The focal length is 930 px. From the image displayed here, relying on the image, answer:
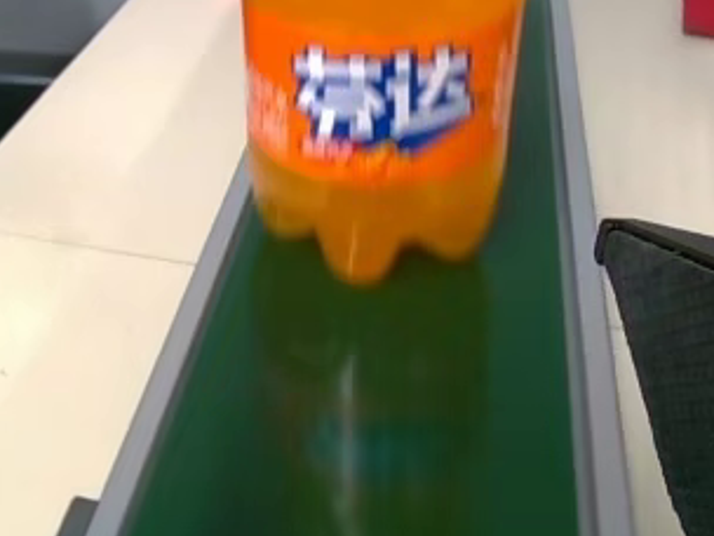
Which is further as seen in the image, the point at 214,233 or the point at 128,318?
the point at 128,318

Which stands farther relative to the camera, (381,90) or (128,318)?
(128,318)

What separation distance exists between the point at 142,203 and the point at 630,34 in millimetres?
262

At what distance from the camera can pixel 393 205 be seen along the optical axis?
21.6 centimetres

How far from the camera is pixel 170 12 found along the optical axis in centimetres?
53.6

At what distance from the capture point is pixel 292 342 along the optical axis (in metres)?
0.206

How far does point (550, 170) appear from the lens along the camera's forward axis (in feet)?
0.848

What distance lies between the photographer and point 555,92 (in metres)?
0.303

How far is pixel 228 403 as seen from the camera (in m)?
0.193

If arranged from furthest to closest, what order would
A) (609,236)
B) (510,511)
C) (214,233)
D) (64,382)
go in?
(64,382), (214,233), (510,511), (609,236)

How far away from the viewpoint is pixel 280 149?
0.715ft

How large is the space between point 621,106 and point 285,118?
25.8 cm

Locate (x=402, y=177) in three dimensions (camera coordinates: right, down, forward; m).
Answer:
(0.010, -0.021, 0.212)

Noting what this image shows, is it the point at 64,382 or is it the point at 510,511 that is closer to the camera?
the point at 510,511

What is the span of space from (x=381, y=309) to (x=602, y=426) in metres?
0.051

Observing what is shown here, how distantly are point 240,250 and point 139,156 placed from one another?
0.686ft

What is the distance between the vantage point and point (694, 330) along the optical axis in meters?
0.092

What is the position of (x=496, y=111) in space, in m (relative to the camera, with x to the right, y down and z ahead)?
(0.031, -0.036, 0.217)

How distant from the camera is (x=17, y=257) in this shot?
0.362 m

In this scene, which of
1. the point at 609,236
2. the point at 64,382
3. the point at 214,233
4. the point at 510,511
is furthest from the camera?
the point at 64,382

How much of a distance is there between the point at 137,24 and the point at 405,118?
366mm

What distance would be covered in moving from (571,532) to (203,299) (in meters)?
0.092

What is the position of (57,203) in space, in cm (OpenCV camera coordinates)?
(-13.0, -2.7, 39.0)
